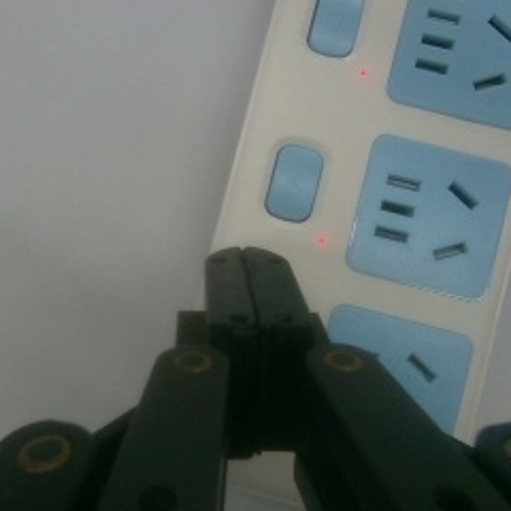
<question>How wide must the gripper open to fit around the small blue switch located at 294,175? Reply in plain English.</question>
<answer>A grasp on the small blue switch located at 294,175 requires a jaw opening of about 0.011m.</answer>
<question>What's the overall length of the small blue switch located at 294,175? Reply in plain English.</question>
<answer>Lengthwise, the small blue switch located at 294,175 comes in at around 0.018m.</answer>
<question>Roughly how far is the small blue switch located at 294,175 from the power strip located at 386,162 in the actual scene? Reply in plain English.</question>
<answer>Measured in 3D, the distance from the small blue switch located at 294,175 to the power strip located at 386,162 is 0.022m.</answer>
